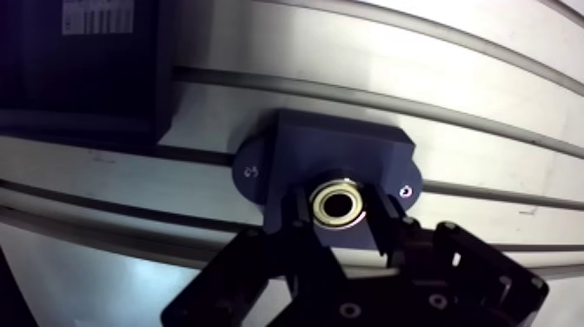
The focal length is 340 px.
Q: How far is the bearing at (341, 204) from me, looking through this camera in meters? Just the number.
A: 0.179
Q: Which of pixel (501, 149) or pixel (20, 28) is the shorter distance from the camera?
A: pixel (20, 28)
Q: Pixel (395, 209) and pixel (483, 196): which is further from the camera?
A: pixel (483, 196)
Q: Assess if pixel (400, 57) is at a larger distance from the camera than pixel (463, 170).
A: No
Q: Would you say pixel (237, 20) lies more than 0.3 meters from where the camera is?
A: No
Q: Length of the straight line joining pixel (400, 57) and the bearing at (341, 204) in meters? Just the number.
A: 0.090
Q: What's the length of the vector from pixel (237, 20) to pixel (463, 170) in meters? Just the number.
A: 0.174
